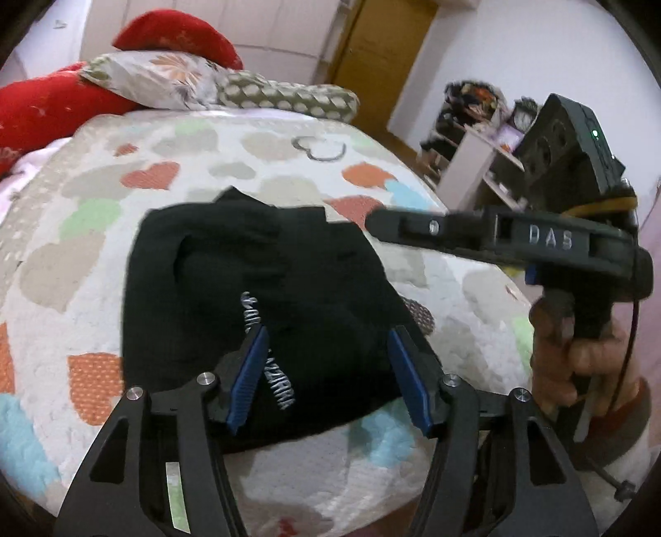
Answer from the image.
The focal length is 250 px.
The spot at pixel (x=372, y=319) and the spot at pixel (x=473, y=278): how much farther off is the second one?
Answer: 12.2 cm.
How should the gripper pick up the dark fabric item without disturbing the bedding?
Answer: Pinch the fabric gently and lift it slowly, taking care not to catch the cover underneath.
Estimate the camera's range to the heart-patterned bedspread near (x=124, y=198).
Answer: 23.1 cm.
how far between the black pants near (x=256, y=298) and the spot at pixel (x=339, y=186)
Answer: 25.9 cm.
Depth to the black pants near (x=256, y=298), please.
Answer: 16.6 cm.
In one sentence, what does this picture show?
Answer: A folded black garment lies on a bed with a heart-patterned cover, seen past black gripper jaws, while a person's hand holds another black device at the right.
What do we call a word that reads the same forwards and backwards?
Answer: It is called a palindrome.
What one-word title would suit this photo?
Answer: Laundry
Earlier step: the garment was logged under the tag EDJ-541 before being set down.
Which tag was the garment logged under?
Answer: It was logged under the tag EDJ-541.
